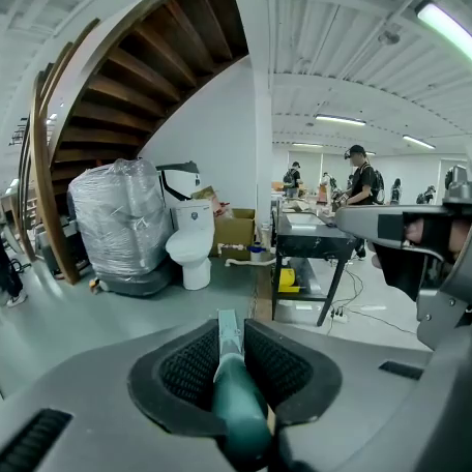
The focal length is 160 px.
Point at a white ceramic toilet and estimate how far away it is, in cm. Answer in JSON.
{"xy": [189, 245], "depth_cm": 124.6}
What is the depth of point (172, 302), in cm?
129.4
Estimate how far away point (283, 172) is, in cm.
622.8
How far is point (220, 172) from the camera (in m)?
2.068
